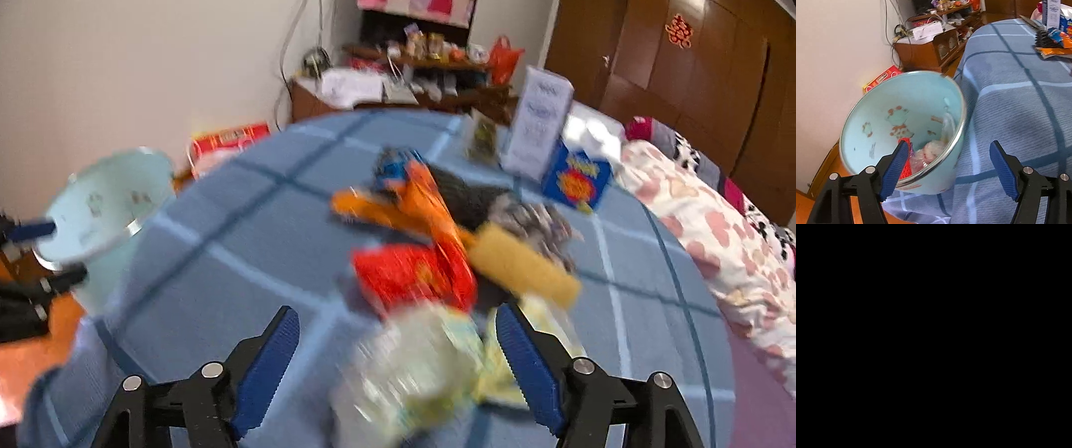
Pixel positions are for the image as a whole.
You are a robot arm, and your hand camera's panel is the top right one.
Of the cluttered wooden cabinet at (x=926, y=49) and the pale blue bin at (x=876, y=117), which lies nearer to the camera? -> The pale blue bin
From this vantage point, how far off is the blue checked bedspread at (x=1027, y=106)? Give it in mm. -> Roughly 131 mm
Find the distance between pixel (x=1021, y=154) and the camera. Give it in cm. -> Roughly 11.3 cm
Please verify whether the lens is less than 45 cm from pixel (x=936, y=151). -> Yes
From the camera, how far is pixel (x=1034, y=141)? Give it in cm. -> Roughly 10.9 cm
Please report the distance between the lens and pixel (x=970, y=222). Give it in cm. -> Roughly 12.1 cm
